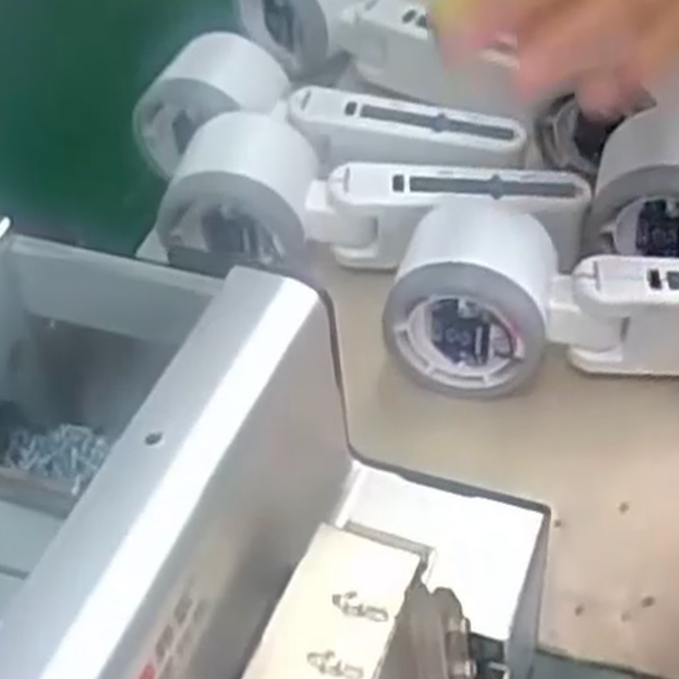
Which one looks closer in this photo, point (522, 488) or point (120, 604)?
point (120, 604)

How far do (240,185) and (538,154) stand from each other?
0.129 meters

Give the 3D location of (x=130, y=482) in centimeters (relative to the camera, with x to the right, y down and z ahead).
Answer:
(-4.0, 2.7, 21.4)

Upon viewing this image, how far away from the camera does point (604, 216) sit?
0.422 metres

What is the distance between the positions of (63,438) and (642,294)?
0.198 metres

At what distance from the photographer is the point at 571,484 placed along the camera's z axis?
377 mm

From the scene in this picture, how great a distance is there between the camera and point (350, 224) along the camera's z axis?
0.438 m

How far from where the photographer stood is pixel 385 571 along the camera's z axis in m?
0.246

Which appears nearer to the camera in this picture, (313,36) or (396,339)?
(396,339)

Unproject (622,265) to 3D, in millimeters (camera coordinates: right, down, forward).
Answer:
(100, -26, 385)

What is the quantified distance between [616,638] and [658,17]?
0.630 ft

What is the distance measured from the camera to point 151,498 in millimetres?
215

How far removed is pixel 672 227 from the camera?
414mm

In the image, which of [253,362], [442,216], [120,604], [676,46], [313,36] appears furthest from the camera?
[313,36]

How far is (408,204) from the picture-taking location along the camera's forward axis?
42.7cm

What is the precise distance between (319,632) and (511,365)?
0.180 metres

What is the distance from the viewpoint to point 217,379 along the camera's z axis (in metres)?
0.235

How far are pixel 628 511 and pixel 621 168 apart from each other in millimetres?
142

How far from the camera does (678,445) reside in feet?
1.262

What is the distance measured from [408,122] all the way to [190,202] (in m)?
0.104

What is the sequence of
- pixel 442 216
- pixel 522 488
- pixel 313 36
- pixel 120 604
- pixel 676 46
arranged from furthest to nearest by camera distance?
pixel 313 36, pixel 442 216, pixel 522 488, pixel 676 46, pixel 120 604

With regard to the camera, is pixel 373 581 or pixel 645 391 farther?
pixel 645 391

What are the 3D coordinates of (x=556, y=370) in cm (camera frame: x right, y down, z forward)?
(8.2, 1.2, 41.1)
